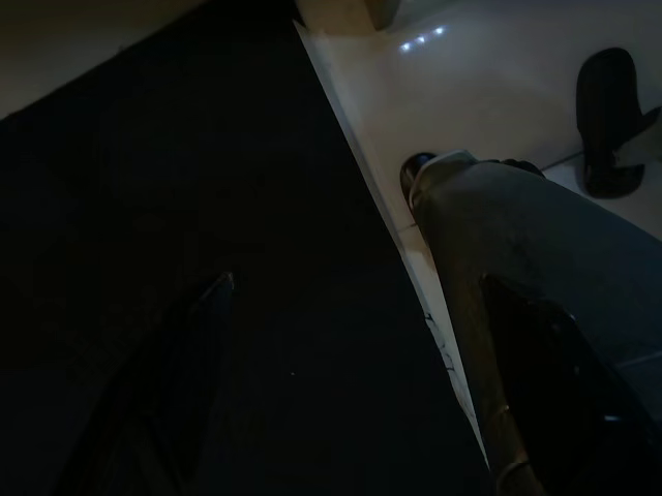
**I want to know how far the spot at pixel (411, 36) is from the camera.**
55.8 cm.

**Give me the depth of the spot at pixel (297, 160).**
58.9 cm.

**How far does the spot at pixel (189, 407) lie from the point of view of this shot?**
8.0 cm.

